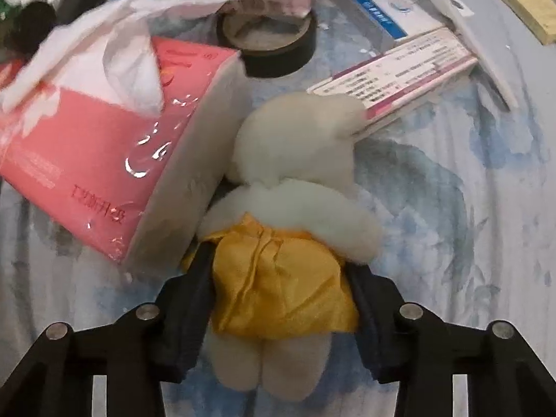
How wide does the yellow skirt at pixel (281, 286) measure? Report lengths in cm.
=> 4.0
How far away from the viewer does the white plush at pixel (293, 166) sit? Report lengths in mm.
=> 109
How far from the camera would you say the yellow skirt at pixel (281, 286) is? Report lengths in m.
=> 0.088
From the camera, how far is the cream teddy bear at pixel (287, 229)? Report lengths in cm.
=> 10.1
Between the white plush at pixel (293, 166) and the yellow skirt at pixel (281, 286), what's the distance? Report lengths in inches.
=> 1.6
